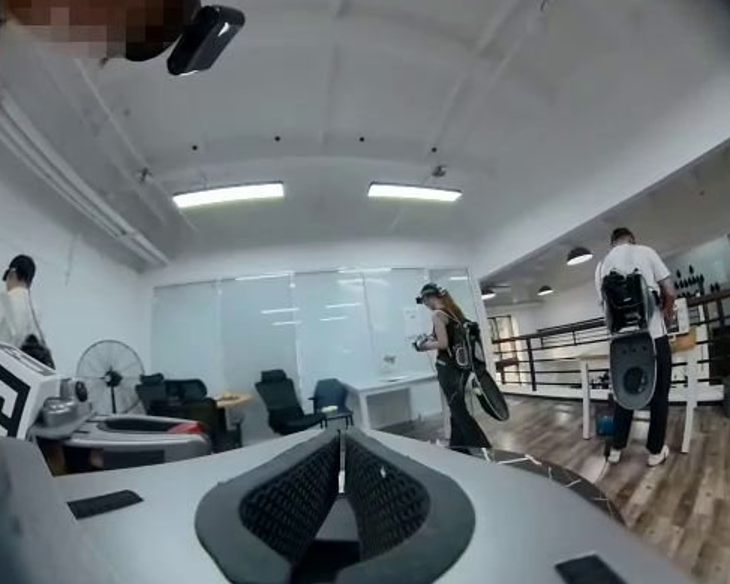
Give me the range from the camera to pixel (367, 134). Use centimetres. Maybe 270.2 centimetres.
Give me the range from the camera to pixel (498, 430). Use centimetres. Maybe 204.0 centimetres.
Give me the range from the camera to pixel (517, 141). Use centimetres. Maybe 276.5 centimetres.
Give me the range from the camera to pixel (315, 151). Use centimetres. Maybe 263.6 centimetres.
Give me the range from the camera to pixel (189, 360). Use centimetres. Maybe 247.0 centimetres.
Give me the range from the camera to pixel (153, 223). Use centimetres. Maybe 273.5 centimetres.
